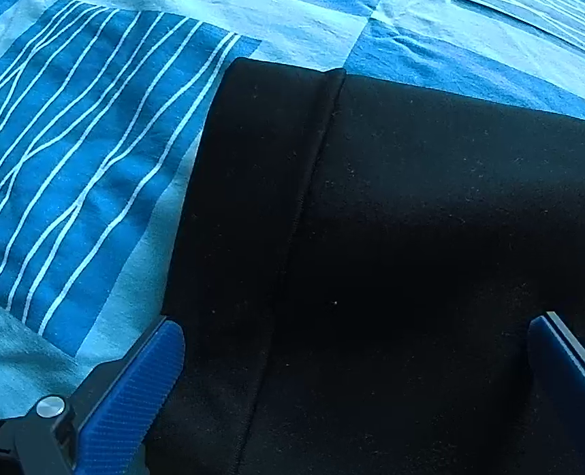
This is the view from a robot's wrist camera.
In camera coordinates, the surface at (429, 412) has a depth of 4.2 inches.
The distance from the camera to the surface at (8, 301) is 4.9 inches.
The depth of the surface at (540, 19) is 8.4 inches.
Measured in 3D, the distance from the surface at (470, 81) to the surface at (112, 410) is 7.8 inches.
